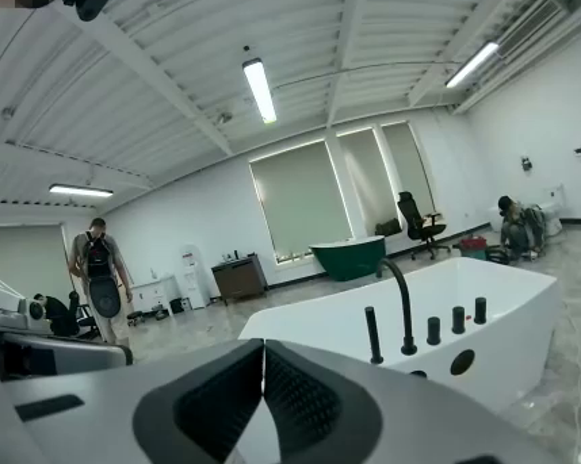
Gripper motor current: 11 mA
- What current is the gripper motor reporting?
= The gripper motor is reporting 11 mA.
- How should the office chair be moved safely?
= Push it slowly by its backrest, keeping it clear of the people and the tubs.
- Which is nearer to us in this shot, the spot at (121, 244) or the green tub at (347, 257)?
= green tub at (347, 257)
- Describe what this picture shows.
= A wide, bright room with white walls holds bathtubs, an office chair, a cabinet and a few people, seen past a gripper in the foreground.
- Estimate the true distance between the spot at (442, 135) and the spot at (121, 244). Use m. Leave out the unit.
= 8.11
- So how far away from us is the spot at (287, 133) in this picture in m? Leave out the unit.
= 3.84
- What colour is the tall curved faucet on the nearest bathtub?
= Black
